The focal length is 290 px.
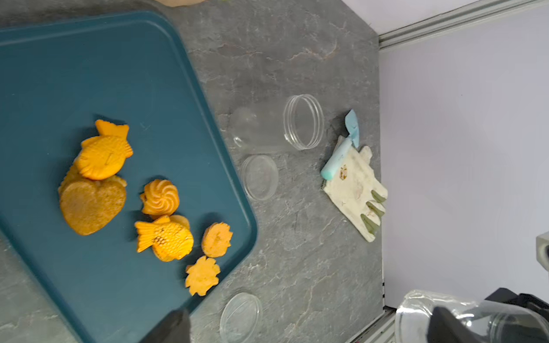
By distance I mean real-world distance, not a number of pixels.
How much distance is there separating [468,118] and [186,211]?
679 mm

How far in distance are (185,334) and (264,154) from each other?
1.203ft

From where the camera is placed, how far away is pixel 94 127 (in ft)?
0.976

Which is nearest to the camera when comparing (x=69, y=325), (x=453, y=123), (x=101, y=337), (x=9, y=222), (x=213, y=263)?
(x=9, y=222)

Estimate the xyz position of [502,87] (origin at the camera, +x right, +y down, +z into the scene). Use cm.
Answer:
(53.0, -18.3, 62.5)

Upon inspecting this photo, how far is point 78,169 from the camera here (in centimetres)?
27.4

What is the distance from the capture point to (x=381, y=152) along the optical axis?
2.700 ft

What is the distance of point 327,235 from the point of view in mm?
572

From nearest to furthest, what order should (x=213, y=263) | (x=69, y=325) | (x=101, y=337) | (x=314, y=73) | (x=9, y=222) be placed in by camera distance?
(x=9, y=222), (x=69, y=325), (x=101, y=337), (x=213, y=263), (x=314, y=73)

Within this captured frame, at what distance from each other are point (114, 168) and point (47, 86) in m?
0.085

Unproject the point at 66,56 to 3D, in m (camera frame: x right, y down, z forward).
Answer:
(-0.186, -0.099, 0.283)

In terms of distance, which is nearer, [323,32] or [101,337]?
[101,337]

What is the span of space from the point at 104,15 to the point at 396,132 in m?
0.714

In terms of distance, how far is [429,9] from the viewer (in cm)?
66.9

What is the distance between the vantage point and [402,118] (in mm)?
783

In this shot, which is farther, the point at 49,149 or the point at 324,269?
the point at 324,269

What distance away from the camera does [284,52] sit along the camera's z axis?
0.495m

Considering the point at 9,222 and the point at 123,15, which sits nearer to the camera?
the point at 9,222

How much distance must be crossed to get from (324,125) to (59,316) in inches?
18.13

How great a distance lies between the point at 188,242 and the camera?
13.23 inches

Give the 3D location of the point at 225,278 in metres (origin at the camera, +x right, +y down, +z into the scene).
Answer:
(-0.060, 0.128, 0.390)

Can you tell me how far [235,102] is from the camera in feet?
1.378

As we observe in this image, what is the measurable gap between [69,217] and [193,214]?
125 mm
